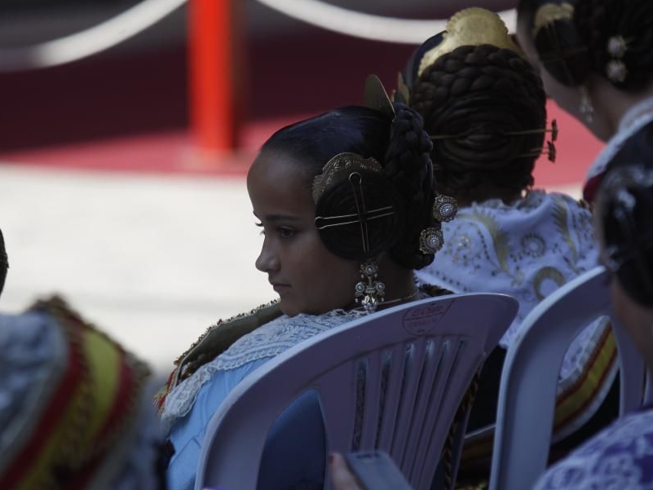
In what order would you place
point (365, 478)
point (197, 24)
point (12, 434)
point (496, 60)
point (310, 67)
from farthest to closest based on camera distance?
point (310, 67) > point (197, 24) > point (496, 60) > point (365, 478) > point (12, 434)

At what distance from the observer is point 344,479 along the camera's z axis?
2.99 metres

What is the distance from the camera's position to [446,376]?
396 centimetres

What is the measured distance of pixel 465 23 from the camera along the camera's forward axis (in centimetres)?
532

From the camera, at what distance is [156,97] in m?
18.9

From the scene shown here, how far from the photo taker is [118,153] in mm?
15830

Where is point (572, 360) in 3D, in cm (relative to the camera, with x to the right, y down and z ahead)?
(44, 21, 456)

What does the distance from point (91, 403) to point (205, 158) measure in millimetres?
12614

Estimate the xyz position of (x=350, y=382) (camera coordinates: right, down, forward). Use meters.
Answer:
(0.03, 0.20, 3.65)

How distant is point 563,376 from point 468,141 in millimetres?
792

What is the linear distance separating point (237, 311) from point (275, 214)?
225 inches

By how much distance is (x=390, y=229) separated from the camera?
4.15 metres

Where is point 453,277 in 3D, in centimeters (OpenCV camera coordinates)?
(25, 6, 498)

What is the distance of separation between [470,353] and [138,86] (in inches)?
622

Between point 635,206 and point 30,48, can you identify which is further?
point 30,48

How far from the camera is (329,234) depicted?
4.11 m

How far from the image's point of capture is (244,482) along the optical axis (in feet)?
11.2

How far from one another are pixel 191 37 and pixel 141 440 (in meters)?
19.3

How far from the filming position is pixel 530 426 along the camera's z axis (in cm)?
395

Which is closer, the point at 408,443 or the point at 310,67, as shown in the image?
the point at 408,443

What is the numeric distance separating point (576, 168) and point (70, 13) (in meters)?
7.68

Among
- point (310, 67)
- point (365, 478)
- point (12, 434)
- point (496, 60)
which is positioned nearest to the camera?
point (12, 434)
